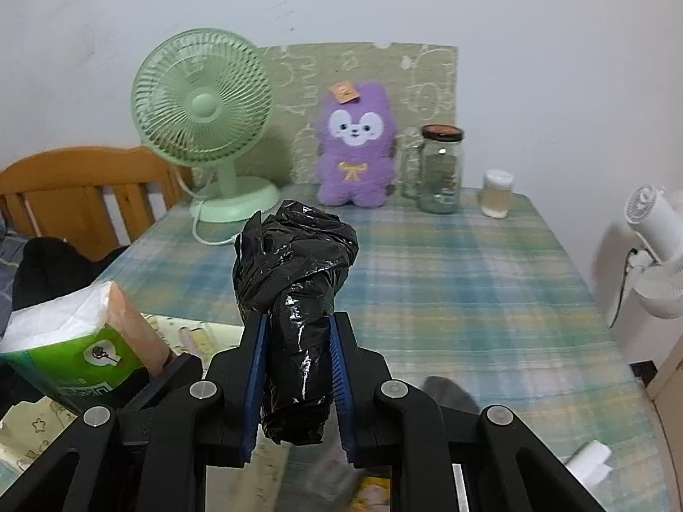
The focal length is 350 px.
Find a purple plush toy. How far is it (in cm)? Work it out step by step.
Position in the image: (357, 131)
Edge pixels: (320, 142), (391, 145)
Span in pixels = sqrt((391 - 320)**2 + (145 - 142)**2) = 71 px
Actual span ~ 12.3 cm
Distance from the camera = focal length * actual span / span in pixels = 350 * 12.3 / 71 = 60.6 cm
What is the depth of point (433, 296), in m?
0.38
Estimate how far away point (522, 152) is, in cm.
57.4
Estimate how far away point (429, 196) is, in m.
0.55
